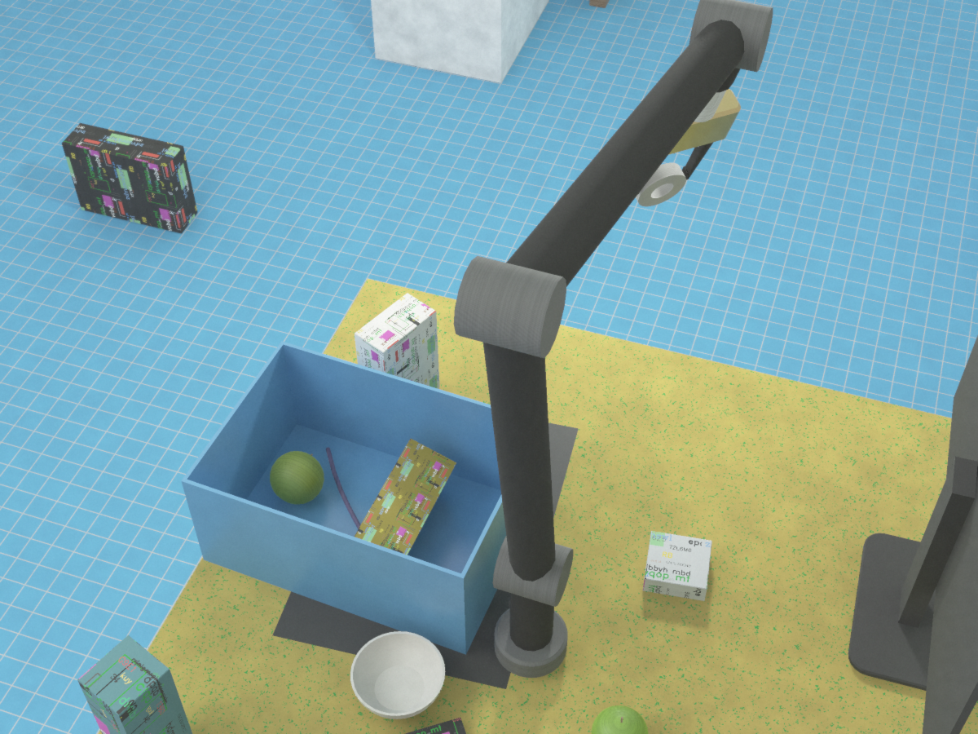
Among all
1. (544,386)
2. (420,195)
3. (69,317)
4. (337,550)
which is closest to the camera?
(544,386)

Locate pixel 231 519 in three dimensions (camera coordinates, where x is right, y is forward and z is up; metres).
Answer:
(-0.322, 1.646, -0.191)

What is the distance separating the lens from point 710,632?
1.673 metres

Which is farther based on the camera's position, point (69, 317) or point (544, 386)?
point (69, 317)

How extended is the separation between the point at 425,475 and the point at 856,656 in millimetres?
593

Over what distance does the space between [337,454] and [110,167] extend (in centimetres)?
173.6

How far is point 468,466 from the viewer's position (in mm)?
1816

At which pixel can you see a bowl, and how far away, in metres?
[398, 674], 1.629 metres

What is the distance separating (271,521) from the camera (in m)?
1.610

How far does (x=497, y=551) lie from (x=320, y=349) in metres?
1.546

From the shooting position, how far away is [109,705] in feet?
4.536

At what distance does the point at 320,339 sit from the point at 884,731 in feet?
6.115

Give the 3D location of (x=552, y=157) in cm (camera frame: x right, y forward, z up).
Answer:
(17.6, 361.5, 57.5)

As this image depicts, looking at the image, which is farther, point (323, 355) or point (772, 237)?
point (772, 237)

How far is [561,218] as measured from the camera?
1.146m

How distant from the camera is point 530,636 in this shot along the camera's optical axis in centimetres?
159.2

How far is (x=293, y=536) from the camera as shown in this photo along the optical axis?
161.4 cm

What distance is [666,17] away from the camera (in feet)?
13.414
